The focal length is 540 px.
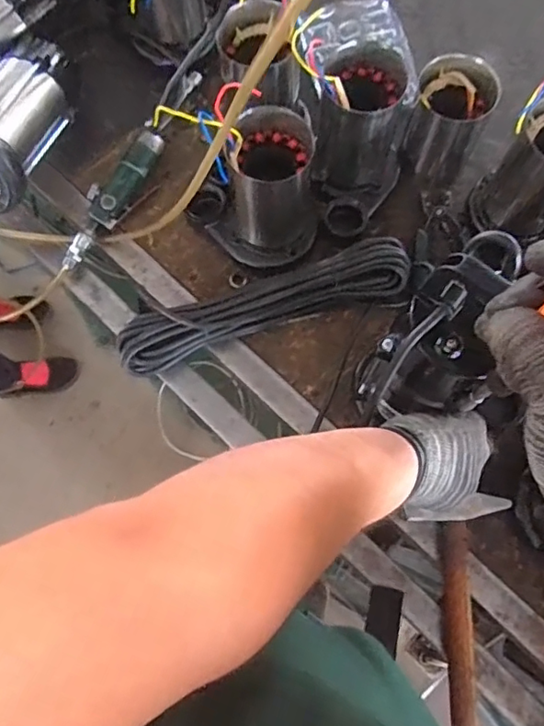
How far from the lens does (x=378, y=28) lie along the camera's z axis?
0.763 meters

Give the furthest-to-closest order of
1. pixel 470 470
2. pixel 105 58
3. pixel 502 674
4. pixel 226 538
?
pixel 105 58
pixel 502 674
pixel 470 470
pixel 226 538

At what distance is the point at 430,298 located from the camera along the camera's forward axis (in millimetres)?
393

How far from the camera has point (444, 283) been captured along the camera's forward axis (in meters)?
0.387

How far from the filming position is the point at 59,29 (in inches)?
31.37

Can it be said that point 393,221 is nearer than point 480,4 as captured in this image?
Yes

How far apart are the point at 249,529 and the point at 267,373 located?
0.428m

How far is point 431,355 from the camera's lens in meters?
0.399

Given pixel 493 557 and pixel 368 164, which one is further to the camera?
pixel 368 164

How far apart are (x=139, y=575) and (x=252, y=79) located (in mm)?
316

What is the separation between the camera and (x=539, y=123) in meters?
0.576

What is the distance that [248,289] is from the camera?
25.80 inches

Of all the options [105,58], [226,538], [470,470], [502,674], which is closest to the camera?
[226,538]

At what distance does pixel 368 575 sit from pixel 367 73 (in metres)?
0.559

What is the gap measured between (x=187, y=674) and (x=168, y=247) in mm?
584

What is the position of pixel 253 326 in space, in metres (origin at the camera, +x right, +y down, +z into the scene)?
(-0.023, -0.044, 0.656)

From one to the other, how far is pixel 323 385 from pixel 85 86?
574mm

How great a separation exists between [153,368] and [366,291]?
0.886ft

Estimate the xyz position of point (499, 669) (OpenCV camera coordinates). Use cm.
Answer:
(24.4, 32.8, 58.3)

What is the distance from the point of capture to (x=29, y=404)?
1.444m

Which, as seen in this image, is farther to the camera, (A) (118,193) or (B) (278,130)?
(A) (118,193)

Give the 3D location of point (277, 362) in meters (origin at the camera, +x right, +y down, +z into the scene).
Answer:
(0.006, -0.001, 0.667)

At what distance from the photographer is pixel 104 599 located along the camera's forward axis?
7.58 inches
